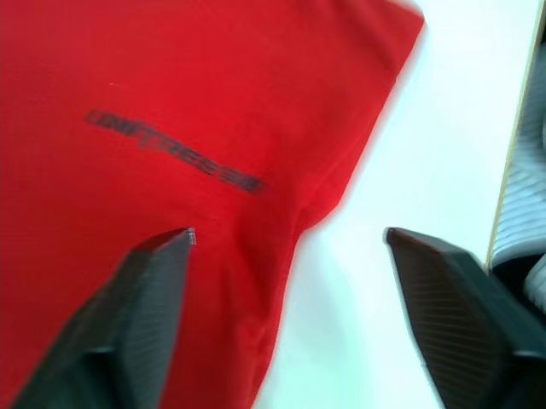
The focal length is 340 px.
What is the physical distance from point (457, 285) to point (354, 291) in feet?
0.195

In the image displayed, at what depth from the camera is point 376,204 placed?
143 millimetres

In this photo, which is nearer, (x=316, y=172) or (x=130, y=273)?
(x=130, y=273)

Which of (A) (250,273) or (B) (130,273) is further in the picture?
(A) (250,273)

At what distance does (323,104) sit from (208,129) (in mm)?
57

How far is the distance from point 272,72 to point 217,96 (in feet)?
0.089

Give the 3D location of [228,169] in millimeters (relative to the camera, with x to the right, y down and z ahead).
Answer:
(-18, -13, 131)

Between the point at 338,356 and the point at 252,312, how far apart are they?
0.118 ft

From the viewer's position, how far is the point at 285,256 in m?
0.110

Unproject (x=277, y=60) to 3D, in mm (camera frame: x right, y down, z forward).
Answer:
(1, -63, 147)

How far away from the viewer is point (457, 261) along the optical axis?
0.070 metres

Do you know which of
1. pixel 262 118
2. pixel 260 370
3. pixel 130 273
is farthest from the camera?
pixel 262 118

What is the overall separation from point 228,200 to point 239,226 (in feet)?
0.038

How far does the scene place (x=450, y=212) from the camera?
0.509 ft

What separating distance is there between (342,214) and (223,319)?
0.061m

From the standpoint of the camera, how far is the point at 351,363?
0.377 ft

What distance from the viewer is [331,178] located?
0.430 feet

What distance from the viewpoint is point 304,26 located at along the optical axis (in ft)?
0.517

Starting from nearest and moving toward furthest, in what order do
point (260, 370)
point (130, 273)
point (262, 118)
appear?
1. point (130, 273)
2. point (260, 370)
3. point (262, 118)

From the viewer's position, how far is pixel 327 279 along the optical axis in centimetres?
12.3

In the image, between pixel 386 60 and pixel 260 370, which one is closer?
pixel 260 370

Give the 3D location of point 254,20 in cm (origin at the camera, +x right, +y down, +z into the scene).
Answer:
(-0.9, -8.0, 14.7)

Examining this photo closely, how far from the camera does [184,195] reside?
12.0cm
